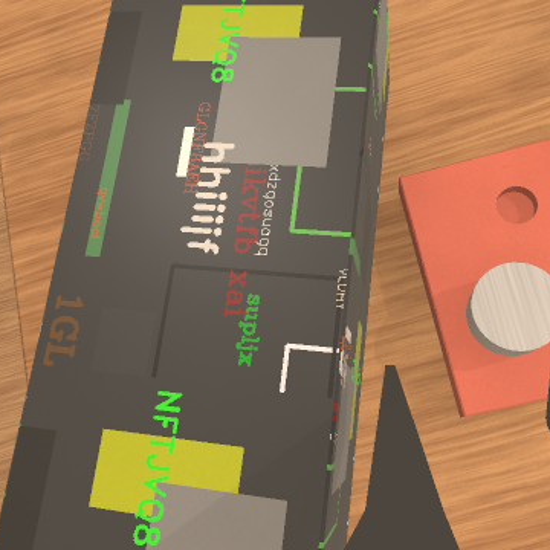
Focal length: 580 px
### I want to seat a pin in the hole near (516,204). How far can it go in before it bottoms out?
0.005 metres

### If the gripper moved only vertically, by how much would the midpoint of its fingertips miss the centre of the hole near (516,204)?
0.062 metres

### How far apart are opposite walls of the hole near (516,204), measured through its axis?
0.012 metres

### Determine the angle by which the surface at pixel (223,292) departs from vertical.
90 degrees

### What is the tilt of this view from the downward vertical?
18 degrees

